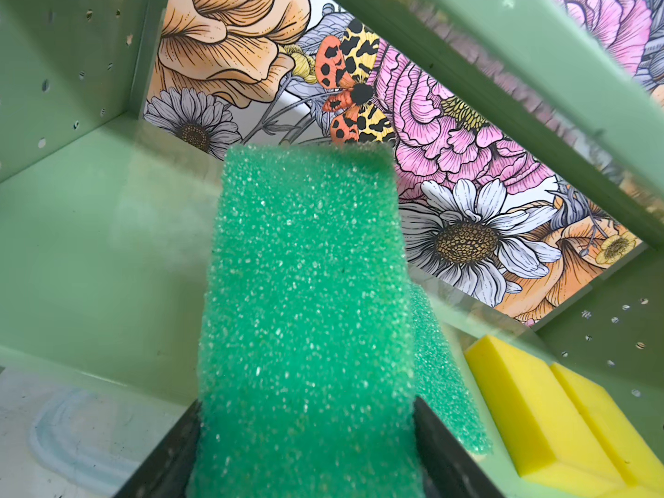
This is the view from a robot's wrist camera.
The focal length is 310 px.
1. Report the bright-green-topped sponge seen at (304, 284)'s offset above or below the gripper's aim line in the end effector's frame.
up 33 millimetres
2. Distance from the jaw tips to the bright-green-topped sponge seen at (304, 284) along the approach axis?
approximately 19 millimetres
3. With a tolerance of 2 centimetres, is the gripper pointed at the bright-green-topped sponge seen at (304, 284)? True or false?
false
